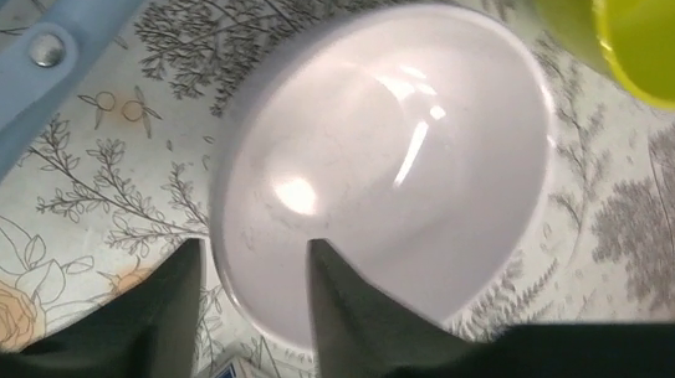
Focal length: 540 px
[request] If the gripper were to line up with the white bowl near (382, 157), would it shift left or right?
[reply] Right.
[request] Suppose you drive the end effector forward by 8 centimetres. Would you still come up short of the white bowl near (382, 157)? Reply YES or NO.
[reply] NO.
